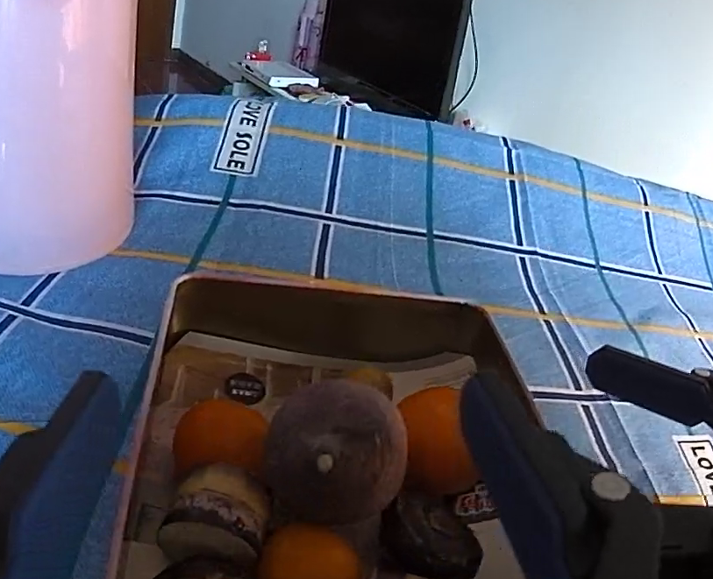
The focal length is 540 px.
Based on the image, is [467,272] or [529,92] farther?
[529,92]

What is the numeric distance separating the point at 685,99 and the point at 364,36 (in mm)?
1199

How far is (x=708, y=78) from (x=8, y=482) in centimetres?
149.5

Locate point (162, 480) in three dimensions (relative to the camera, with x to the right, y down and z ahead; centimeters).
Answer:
(-7.0, 7.4, 18.4)

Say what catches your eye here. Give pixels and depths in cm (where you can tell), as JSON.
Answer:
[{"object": "purple-brown fruit", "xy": [335, 448], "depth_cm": 15.7}, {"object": "pink kettle", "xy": [36, 81], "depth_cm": 22.2}, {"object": "metal tray", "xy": [162, 410]}]

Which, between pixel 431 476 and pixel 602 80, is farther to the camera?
pixel 602 80

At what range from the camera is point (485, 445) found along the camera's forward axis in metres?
0.096

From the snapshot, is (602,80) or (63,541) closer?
(63,541)

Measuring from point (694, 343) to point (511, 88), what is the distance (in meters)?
1.431

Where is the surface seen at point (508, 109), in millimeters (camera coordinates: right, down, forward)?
(506, -569, 1627)

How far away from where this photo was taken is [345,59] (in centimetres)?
198.4

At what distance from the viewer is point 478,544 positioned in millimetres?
177

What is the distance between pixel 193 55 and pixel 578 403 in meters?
4.218

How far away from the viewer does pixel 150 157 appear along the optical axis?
1.294 feet

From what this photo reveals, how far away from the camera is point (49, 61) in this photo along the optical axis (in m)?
0.221

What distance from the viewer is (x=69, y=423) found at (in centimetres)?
8.4

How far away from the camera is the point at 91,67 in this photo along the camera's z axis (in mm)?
243

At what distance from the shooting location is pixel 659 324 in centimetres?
37.6
